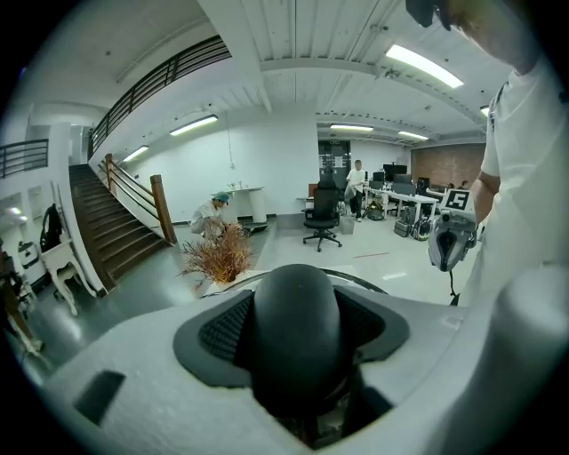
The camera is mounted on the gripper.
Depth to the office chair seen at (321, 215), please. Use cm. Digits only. 246
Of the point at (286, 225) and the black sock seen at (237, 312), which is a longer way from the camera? Not in view
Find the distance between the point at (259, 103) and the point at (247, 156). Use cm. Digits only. 123
